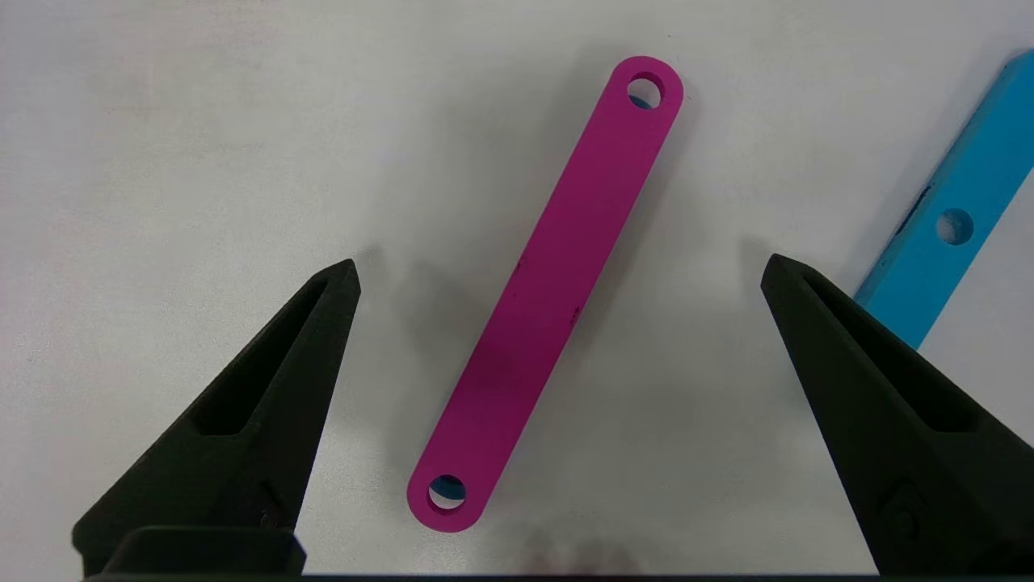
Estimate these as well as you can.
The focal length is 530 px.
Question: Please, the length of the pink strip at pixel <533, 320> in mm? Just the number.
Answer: 132

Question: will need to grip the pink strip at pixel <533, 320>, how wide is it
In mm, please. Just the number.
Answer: 19

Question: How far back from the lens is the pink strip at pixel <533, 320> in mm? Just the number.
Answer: 132

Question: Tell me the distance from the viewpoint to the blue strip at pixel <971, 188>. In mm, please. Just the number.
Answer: 141

